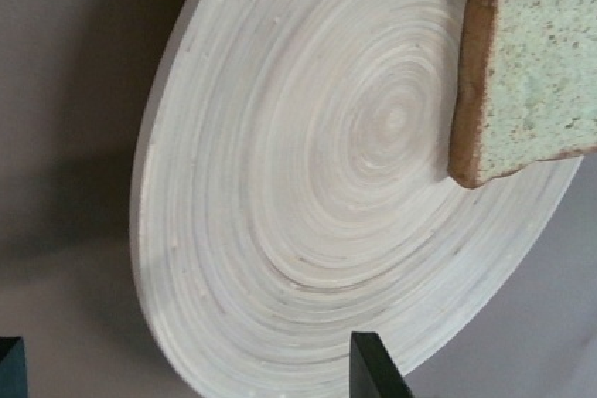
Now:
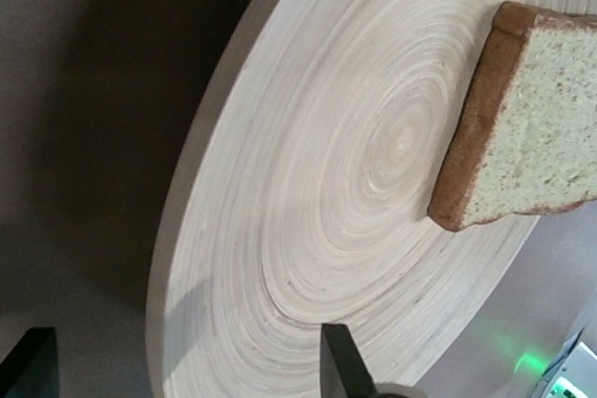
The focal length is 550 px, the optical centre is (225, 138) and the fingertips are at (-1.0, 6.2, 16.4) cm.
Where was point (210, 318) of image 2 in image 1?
[214, 302]
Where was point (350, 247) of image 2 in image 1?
[362, 218]
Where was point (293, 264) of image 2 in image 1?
[300, 243]
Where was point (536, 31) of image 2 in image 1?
out of view
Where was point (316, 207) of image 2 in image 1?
[310, 195]
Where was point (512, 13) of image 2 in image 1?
out of view
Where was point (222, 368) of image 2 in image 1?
[240, 336]
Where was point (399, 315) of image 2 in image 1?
[438, 266]
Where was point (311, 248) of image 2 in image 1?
[317, 227]
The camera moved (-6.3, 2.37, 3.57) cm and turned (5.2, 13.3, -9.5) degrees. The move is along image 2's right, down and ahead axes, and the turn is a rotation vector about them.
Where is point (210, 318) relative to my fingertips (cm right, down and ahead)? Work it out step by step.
Match in image 1: (214, 302)
Lens distortion: small
With the camera's turn undone = (214, 302) rotated by (-5.2, -13.3, 9.5) degrees = (47, 350)
Disparity in x = 47 - 210 = -163 px
Pixels from centre = 47 - 225 = -178 px
Depth = (focal length × move right - pixels from centre × move ahead) / disparity = (550 × (-6.3) - (-178) × 3.57) / (-163) = (-3465 - (-635.46)) / (-163) = -2829.54 / (-163) = 17.4 cm
Right of the camera = (x - centre x) × depth / focal length = (210 - 225) × 17.4 / 550 = -0.5 cm
Down from the camera = (y - centre y) × depth / focal length = (318 - 138) × 17.4 / 550 = 5.7 cm
Offset = (right, down, depth) - fingertips = (-0.5, 5.7, 17.4) - (-1.0, 6.2, 16.4) = (0.5, -0.5, 1.0) cm
Between the fingers? maybe
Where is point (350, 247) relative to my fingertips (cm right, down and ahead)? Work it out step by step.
Match in image 1: (362, 218)
Lens distortion: small
With the camera's turn undone = (362, 218) rotated by (-5.2, -13.3, 9.5) degrees = (214, 278)
Disparity in x = 214 - 350 = -136 px
Pixels from centre = 214 - 225 = -11 px
Depth = (focal length × move right - pixels from centre × move ahead) / disparity = (550 × (-6.3) - (-11) × 3.57) / (-136) = (-3465 - (-39.27)) / (-136) = -3425.73 / (-136) = 25.2 cm
Right of the camera = (x - centre x) × depth / focal length = (350 - 225) × 25.2 / 550 = 5.7 cm
Down from the camera = (y - centre y) × depth / focal length = (247 - 138) × 25.2 / 550 = 5.0 cm
Offset = (right, down, depth) - fingertips = (5.7, 5.0, 25.2) - (-1.0, 6.2, 16.4) = (6.7, -1.2, 8.8) cm
Between the fingers? no
